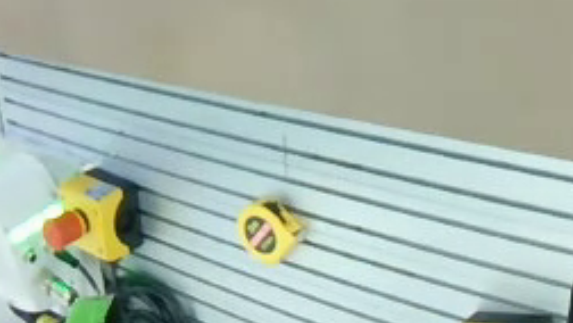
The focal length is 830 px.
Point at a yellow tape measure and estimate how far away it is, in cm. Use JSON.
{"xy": [271, 230], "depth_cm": 75.9}
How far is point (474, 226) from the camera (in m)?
0.646
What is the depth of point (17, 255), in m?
0.908
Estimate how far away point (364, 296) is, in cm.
73.9
